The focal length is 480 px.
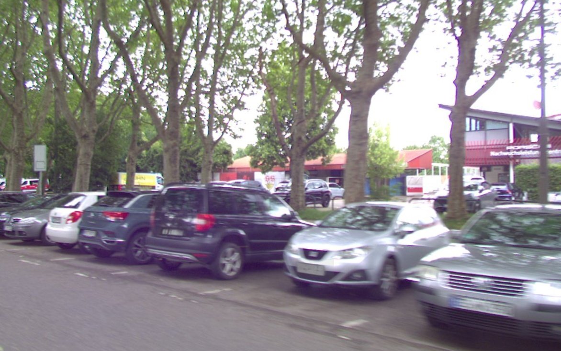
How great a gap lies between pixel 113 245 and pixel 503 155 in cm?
3487

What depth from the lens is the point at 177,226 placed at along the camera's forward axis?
323 inches

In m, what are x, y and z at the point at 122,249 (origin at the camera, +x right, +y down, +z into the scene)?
(-3.17, 1.43, 9.51)

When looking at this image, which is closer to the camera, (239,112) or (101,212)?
(101,212)

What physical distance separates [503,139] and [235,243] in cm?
3493

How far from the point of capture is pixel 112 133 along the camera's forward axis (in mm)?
37717

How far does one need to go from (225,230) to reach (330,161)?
4126cm

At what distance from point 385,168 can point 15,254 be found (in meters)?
34.4

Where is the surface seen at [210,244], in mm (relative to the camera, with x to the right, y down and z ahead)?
(-1171, 1120, 7985)

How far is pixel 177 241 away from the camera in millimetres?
8195

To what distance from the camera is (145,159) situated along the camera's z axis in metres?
63.3

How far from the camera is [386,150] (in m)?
42.5

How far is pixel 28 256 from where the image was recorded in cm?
1100

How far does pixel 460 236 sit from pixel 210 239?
12.8 ft

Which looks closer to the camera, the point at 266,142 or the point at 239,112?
the point at 239,112

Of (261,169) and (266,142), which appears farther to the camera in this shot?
(261,169)

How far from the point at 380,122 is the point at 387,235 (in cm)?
3677

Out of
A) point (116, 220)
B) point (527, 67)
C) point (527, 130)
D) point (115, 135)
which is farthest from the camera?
point (527, 130)

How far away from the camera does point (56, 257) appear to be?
11020 mm

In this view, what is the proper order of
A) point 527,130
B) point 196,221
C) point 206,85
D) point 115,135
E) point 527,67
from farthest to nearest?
point 527,130, point 115,135, point 206,85, point 527,67, point 196,221

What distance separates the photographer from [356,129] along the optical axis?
11639mm

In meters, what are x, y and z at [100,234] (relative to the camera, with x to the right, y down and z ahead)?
(-3.62, 1.15, 9.51)

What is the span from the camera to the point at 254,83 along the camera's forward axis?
27.8 m
